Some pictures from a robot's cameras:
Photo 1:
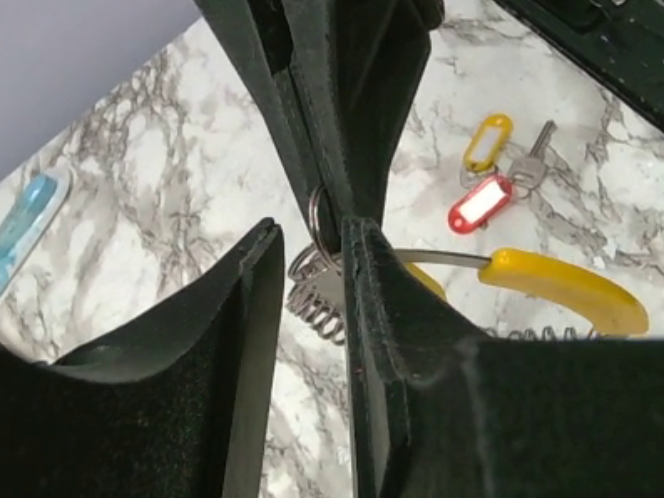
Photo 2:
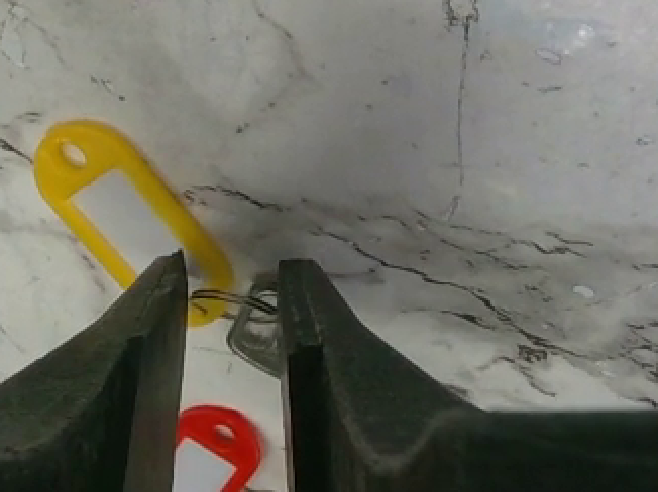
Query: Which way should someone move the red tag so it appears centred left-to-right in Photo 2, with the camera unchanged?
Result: Right.
